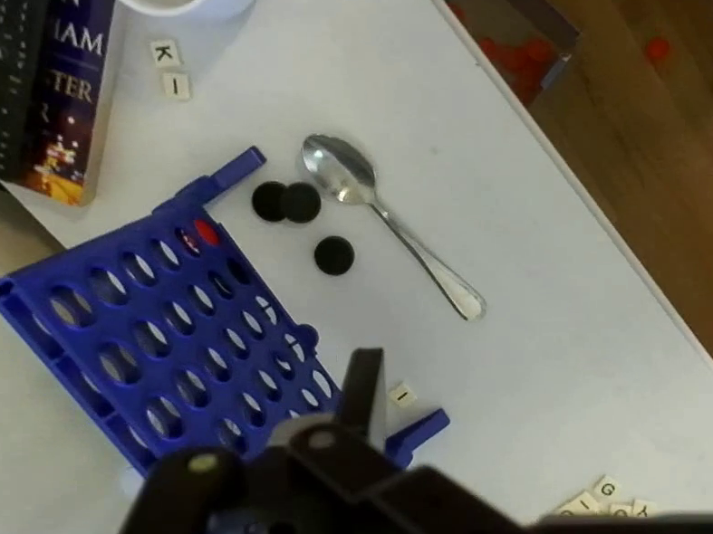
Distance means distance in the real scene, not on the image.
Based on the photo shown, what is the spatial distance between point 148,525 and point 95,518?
0.453 meters

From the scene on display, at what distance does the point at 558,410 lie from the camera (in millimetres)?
538

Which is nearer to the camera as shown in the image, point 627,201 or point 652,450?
point 652,450

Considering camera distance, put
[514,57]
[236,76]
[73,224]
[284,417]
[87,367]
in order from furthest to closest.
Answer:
[514,57], [73,224], [236,76], [284,417], [87,367]

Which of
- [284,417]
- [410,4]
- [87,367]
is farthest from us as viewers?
[410,4]

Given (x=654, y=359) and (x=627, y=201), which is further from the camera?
(x=627, y=201)

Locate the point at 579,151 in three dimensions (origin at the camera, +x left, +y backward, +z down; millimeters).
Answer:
(-360, -1047, -188)

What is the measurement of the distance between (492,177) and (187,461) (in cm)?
42.3

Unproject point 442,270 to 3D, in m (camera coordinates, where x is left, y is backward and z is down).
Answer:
(-0.069, -0.527, 0.003)

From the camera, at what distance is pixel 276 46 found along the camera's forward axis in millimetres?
506

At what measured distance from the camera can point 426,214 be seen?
0.518 m

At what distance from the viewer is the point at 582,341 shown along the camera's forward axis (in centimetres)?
51.8

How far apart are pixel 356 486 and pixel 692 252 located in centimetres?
110.5

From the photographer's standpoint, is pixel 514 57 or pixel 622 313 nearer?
pixel 622 313

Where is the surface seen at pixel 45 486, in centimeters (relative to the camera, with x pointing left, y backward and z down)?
(21.1, -48.3, 15.2)

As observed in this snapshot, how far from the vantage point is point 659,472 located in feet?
1.752

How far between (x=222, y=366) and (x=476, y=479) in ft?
0.907

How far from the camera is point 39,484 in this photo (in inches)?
18.93

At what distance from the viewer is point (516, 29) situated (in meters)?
0.837

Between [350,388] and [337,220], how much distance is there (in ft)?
1.328

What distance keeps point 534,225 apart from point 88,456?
1.238ft

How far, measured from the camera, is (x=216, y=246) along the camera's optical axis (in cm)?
47.6

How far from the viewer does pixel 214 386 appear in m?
0.389
